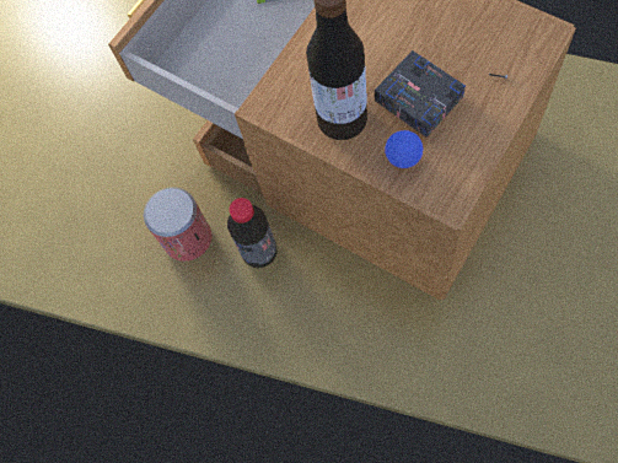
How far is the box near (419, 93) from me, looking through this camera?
877 mm
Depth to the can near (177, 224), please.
1058 mm
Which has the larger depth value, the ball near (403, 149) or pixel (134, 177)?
Pixel (134, 177)
